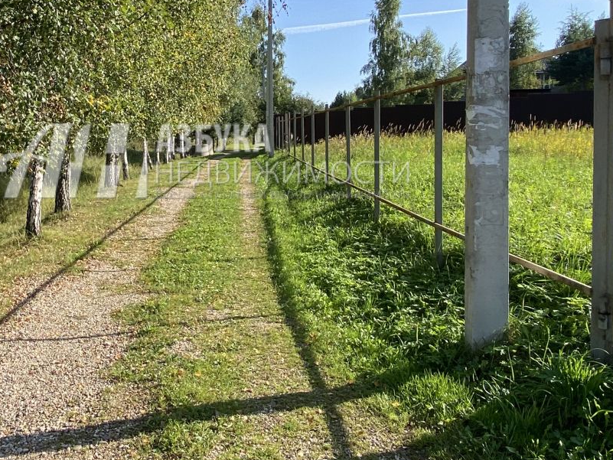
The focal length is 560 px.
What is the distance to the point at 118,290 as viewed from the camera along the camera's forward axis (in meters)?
5.89

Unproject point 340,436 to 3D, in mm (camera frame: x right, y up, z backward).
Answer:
(126, -1045, -3178)

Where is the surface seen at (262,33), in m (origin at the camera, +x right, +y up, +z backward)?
(-2.85, 11.91, -32.58)

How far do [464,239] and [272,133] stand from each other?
21245 millimetres

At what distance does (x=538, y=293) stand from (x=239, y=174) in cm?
1768

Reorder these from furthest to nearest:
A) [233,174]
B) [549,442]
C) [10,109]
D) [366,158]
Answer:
[233,174] > [366,158] > [10,109] > [549,442]

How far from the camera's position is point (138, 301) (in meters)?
5.48

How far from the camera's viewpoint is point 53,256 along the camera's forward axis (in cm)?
728

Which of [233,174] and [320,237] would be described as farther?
[233,174]

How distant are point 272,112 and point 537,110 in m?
9.98

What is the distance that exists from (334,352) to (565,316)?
4.83 ft

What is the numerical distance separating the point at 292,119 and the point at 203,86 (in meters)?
3.97

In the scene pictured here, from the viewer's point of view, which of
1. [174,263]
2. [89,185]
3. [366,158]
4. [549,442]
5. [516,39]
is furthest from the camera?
[516,39]

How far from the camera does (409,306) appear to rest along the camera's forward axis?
193 inches

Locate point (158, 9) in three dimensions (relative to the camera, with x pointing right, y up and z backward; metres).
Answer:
(-2.47, 3.64, -8.57)

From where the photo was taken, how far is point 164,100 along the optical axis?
47.2 ft

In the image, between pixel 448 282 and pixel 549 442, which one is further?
pixel 448 282

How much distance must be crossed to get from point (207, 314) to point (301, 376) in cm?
151

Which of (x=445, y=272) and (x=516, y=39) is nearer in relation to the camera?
(x=445, y=272)

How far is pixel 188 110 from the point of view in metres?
19.7

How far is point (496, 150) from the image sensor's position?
3706 mm

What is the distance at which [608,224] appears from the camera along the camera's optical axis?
3.34 metres

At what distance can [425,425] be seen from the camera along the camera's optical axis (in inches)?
130
